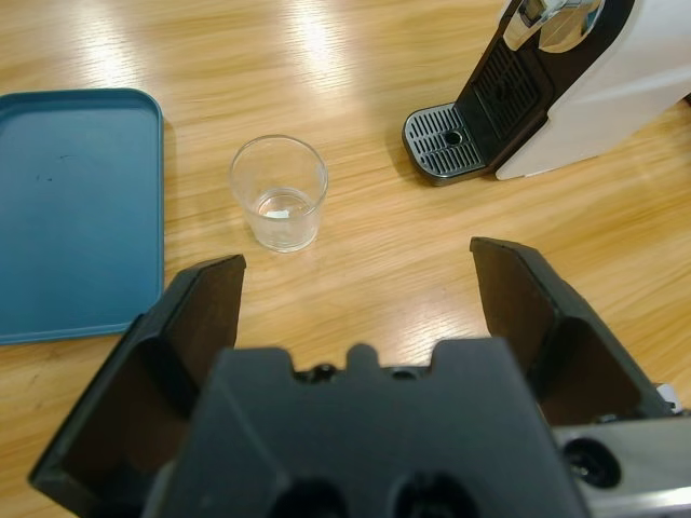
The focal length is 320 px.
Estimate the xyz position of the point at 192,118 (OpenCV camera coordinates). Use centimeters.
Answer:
(-16.3, -16.5, 32.6)

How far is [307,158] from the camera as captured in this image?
0.261 metres

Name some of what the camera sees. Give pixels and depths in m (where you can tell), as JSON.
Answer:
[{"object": "blue tray", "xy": [65, 206], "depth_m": 0.282}, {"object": "glass", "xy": [279, 193]}, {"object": "machine", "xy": [583, 76], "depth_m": 0.224}]

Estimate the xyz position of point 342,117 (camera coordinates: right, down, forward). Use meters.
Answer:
(-0.011, -0.181, 0.357)

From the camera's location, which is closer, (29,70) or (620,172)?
(29,70)

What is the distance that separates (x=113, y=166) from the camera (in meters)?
0.298

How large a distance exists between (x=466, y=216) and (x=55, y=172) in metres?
0.404

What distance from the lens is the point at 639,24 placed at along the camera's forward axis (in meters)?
0.184

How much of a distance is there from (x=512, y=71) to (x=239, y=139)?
0.859 ft

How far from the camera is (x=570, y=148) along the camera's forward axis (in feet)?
1.109

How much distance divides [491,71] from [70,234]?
0.404m

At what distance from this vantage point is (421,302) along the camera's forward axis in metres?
0.318

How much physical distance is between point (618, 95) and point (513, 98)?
80 mm

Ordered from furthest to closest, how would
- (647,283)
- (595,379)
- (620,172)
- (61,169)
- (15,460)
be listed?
(620,172) → (647,283) → (61,169) → (15,460) → (595,379)

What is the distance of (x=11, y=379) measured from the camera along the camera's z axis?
24.4cm

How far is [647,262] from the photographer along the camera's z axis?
37.9cm

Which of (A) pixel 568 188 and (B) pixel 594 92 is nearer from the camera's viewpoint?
(B) pixel 594 92

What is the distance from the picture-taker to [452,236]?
1.124 feet
